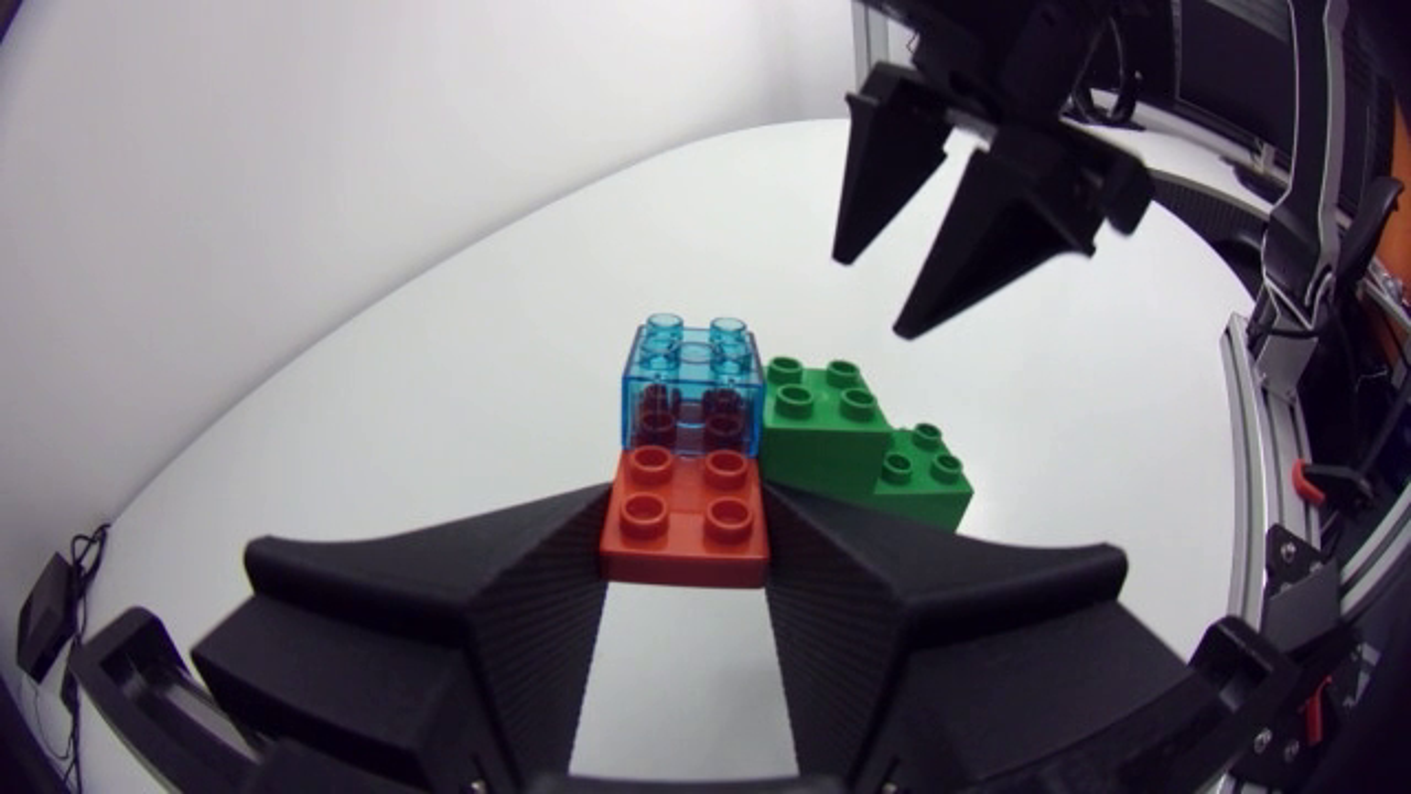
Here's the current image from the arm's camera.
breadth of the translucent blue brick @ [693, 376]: 3.1 cm
